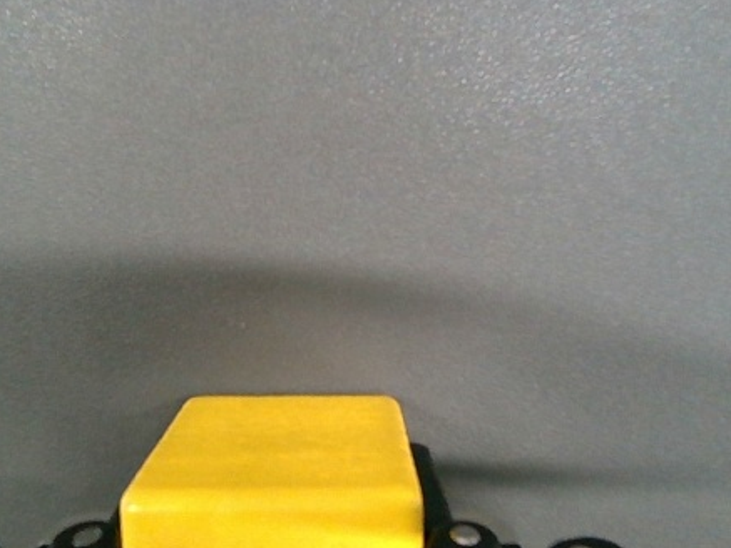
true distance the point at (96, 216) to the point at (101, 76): 3.2 cm
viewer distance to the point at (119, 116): 14.3 cm
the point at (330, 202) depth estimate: 14.9 cm
